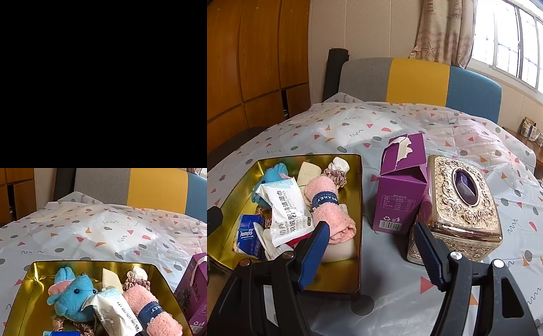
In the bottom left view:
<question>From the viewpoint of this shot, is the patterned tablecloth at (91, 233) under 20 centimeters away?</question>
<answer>no</answer>
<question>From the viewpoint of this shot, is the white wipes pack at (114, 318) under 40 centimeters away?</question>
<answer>yes</answer>
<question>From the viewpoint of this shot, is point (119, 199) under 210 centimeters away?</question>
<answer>yes</answer>
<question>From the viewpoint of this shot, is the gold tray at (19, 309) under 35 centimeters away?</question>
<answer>yes</answer>
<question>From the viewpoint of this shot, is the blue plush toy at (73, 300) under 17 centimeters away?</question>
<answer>no</answer>
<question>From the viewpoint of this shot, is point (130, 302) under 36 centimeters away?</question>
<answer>yes</answer>
